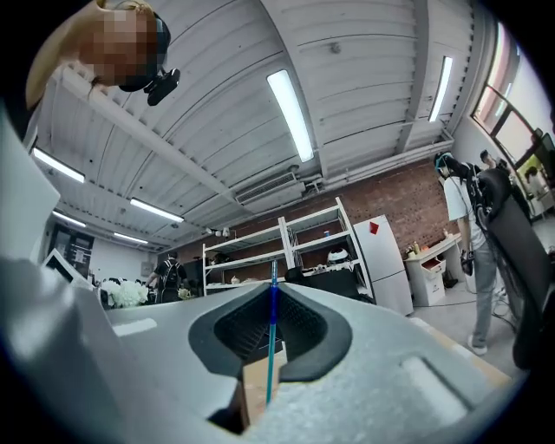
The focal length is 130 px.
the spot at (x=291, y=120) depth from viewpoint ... 4.0 ft
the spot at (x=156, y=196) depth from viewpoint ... 7.5 ft
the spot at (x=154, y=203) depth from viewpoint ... 8.0 ft
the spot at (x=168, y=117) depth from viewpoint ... 3.7 ft
